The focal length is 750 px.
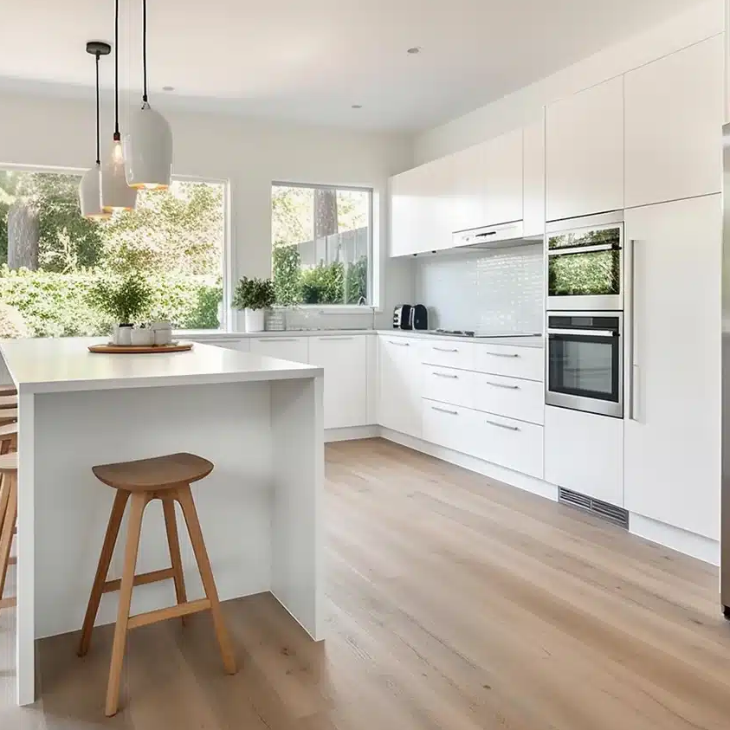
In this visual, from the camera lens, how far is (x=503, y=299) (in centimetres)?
547

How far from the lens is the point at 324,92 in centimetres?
523

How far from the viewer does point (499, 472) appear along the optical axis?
15.6 ft

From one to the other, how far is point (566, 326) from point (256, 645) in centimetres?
239

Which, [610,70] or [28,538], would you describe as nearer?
[28,538]

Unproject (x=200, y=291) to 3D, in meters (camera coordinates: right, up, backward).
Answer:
(-1.30, 0.58, -6.01)

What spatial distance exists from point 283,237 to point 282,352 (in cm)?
107

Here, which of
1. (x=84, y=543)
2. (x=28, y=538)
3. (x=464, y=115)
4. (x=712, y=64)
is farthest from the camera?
(x=464, y=115)

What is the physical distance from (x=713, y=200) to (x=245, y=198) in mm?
3825

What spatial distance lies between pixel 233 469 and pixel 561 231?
2.33 m

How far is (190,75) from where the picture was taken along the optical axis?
487 cm

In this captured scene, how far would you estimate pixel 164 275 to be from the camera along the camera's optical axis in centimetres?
591

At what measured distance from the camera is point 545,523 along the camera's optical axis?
3793 mm

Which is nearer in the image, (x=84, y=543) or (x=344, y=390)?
(x=84, y=543)

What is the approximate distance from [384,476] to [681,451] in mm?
2035

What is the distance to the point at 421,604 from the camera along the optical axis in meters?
2.77

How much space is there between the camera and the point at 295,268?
249 inches

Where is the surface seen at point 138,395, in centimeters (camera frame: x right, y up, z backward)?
(-77, -10, -258)

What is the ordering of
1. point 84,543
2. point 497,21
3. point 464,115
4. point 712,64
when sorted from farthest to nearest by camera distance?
point 464,115
point 497,21
point 712,64
point 84,543

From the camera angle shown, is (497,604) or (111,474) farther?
(497,604)

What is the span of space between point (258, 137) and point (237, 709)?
4.90 meters

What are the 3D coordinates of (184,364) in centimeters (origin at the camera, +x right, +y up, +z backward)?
(-62, 0, -263)

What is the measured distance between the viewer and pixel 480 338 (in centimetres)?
485
